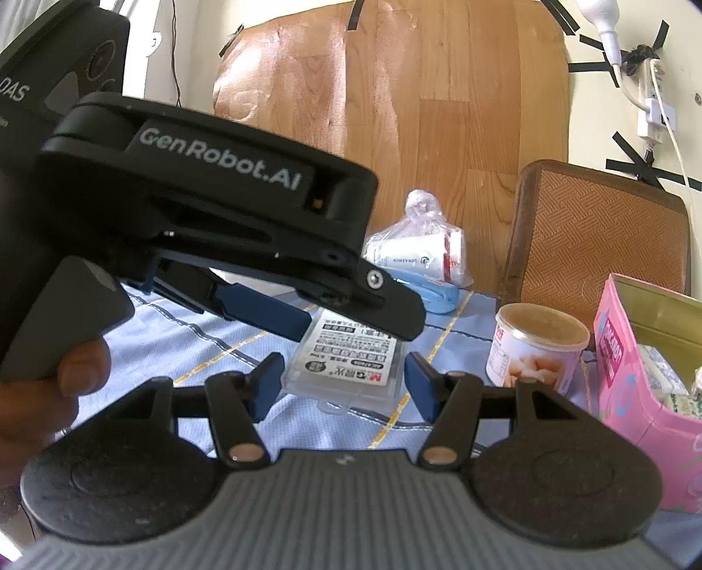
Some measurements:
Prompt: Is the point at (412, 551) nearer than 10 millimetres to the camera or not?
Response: nope

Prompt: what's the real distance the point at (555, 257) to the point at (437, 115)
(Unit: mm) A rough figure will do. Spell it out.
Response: three hundred fourteen millimetres

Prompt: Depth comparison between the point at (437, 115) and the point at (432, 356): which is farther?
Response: the point at (437, 115)

